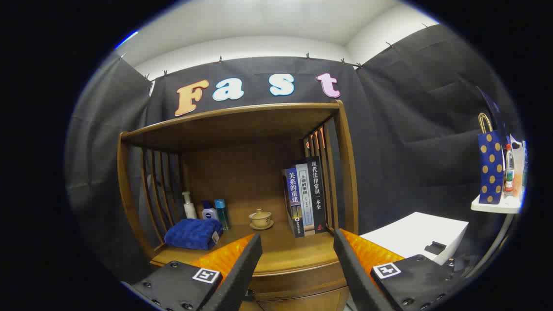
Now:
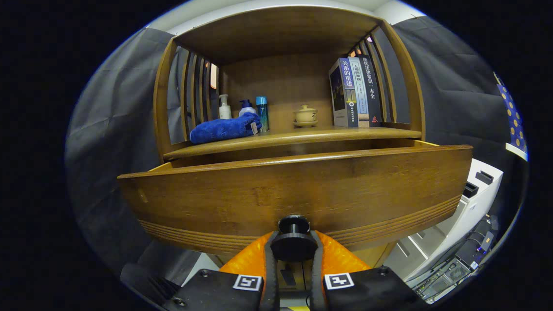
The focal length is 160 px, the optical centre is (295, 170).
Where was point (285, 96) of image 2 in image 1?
[241, 193]
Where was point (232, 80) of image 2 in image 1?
[192, 172]
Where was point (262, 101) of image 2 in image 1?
[221, 205]
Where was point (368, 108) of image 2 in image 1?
[313, 219]
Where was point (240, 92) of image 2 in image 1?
[200, 186]
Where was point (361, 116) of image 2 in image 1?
[307, 227]
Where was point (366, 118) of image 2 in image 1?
[311, 228]
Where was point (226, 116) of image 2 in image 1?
[192, 214]
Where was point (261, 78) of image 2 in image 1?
[219, 174]
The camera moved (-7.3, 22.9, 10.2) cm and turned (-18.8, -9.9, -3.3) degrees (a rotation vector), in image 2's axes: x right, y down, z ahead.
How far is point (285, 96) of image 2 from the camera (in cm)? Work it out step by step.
Same point in image 1: (241, 193)
Lens distortion: too large to triangulate
Depth ~ 58.7 cm
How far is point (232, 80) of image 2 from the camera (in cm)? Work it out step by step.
Same point in image 1: (192, 172)
Lens distortion: too large to triangulate
Depth ~ 55.3 cm
